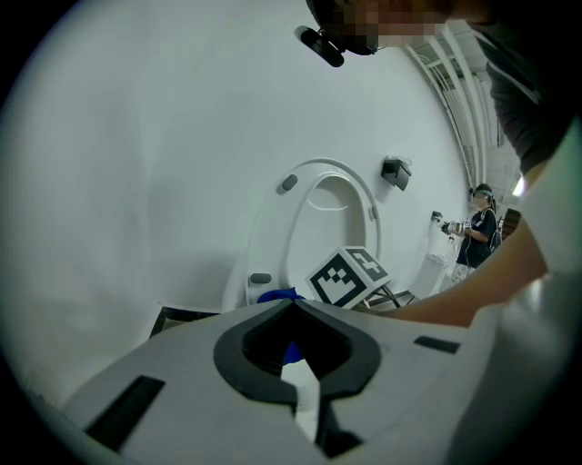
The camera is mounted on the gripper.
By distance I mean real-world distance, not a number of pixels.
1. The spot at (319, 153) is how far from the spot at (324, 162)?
About 298 mm
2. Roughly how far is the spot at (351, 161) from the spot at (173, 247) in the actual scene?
About 879 mm
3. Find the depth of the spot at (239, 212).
About 502 mm
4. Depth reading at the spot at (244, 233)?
About 533 mm
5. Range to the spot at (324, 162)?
About 297 mm
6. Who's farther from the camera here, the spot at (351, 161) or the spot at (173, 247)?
The spot at (351, 161)
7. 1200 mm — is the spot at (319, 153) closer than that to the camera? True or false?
True
